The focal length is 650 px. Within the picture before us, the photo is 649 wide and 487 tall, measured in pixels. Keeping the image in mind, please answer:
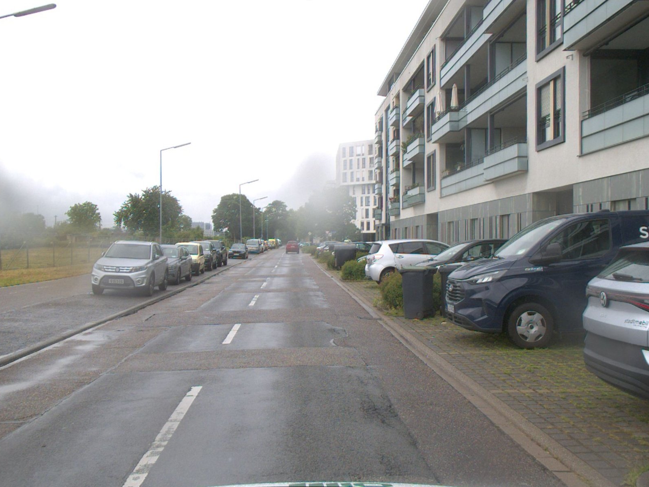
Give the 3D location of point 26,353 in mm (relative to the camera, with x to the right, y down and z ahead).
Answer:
(-4532, 1601, 9862)

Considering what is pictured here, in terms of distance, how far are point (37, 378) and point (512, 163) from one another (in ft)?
78.5

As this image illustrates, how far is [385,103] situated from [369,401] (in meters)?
66.3

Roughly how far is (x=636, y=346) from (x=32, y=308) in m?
14.3

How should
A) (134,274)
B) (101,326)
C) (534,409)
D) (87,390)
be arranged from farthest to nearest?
1. (134,274)
2. (101,326)
3. (87,390)
4. (534,409)

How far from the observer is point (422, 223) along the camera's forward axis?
51492 millimetres

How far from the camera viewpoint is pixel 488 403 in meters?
6.75

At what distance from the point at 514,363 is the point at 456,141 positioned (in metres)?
36.0

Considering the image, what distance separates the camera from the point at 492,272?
9.79m

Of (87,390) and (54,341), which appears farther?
(54,341)

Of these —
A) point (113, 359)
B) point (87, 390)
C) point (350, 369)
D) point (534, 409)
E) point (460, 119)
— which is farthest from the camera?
point (460, 119)

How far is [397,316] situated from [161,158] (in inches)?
1573

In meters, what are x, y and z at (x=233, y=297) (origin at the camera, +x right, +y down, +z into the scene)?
(-2.75, 1.57, 19.75)

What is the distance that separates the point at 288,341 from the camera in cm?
1050

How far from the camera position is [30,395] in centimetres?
712

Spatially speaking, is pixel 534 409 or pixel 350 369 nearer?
pixel 534 409

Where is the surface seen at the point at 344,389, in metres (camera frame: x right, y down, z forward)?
(0.21, 1.47, 6.97)

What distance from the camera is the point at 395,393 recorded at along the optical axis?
675 centimetres

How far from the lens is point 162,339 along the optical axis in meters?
11.1

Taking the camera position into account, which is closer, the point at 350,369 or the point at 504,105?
the point at 350,369

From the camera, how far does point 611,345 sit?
229 inches

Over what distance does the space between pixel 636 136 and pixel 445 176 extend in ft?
78.5

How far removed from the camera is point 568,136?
24.2 meters
